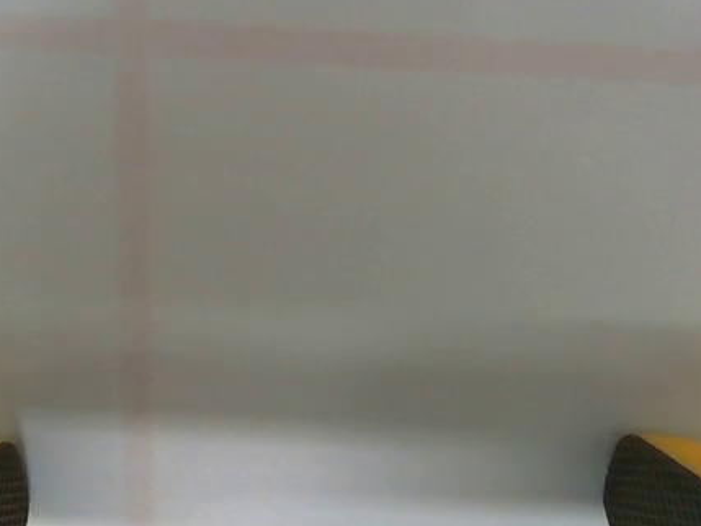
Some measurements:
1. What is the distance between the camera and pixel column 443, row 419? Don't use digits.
Ninety-six millimetres.
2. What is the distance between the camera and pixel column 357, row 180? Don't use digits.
Eighty-five millimetres.
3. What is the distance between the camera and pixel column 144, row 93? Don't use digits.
Eighty millimetres.
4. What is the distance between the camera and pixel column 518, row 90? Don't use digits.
Eighty-two millimetres.
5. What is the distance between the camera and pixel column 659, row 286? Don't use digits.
Ninety-one millimetres.
